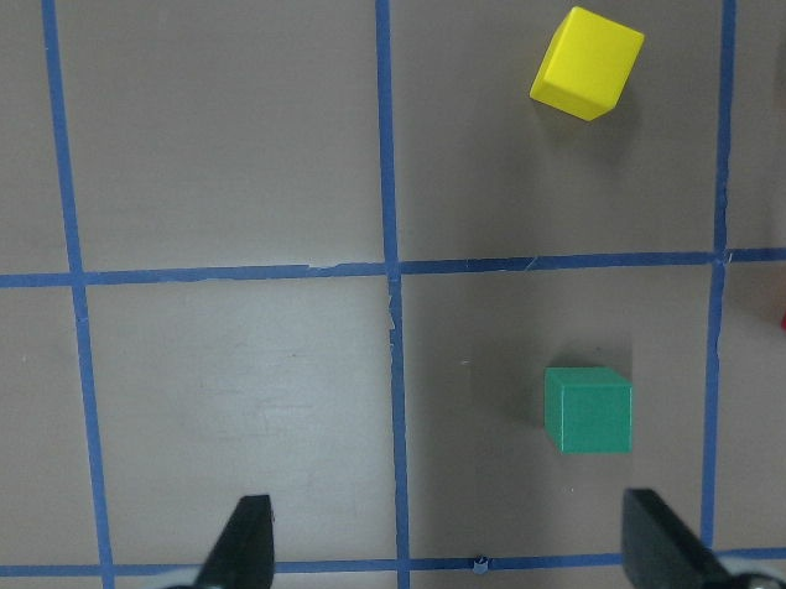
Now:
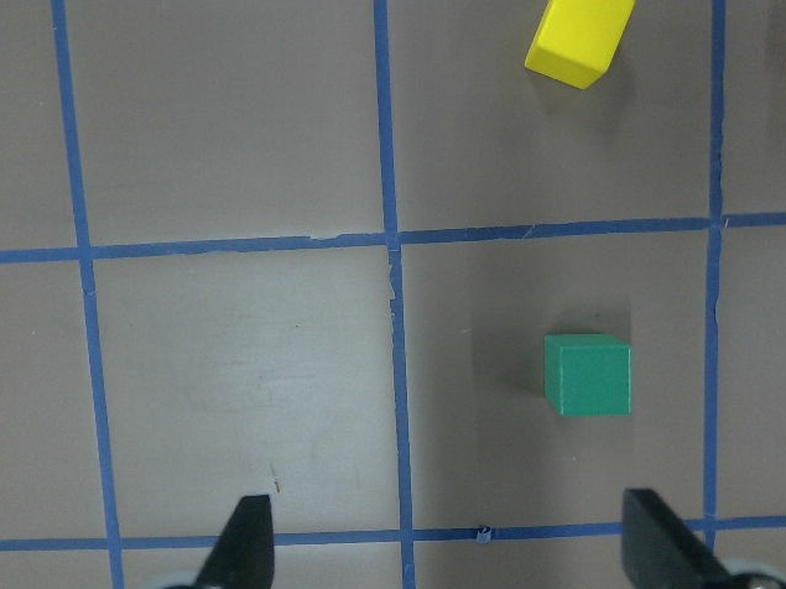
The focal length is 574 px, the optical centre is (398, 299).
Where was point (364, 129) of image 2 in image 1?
[365, 157]
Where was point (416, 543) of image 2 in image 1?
[413, 573]
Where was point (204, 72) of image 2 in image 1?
[201, 96]
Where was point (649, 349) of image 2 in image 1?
[649, 383]
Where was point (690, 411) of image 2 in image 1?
[688, 444]
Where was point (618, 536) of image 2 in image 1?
[615, 564]
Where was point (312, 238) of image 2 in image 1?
[311, 266]
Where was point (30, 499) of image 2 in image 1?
[21, 525]
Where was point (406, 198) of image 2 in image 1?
[407, 228]
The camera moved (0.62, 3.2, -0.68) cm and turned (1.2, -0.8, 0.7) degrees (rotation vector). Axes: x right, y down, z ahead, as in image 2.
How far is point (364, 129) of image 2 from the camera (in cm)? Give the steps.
Same point in image 1: (365, 157)
Lens distortion: small
Without the rotation = (365, 157) rotated by (-1.2, 0.8, -0.7) degrees = (372, 170)
Parallax in y = 170 − 129 = 41 px
Pixels from centre = 170 − 299 = -129 px
Depth = (focal length × move down − pixels from centre × move ahead) ÷ parallax = (574 × 3.2 − (-129) × (-0.68)) ÷ 41 = (1836.8 − 87.72) ÷ 41 = 1749.08 ÷ 41 = 42.7 cm
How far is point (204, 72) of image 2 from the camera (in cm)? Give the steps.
Same point in image 1: (201, 96)
Lens distortion: small
Without the rotation = (201, 96) rotated by (-1.2, 0.8, -0.7) degrees = (209, 113)
Parallax in y = 113 − 72 = 41 px
Pixels from centre = 113 − 299 = -186 px
Depth = (focal length × move down − pixels from centre × move ahead) ÷ parallax = (574 × 3.2 − (-186) × (-0.68)) ÷ 41 = (1836.8 − 126.48) ÷ 41 = 1710.32 ÷ 41 = 41.7 cm
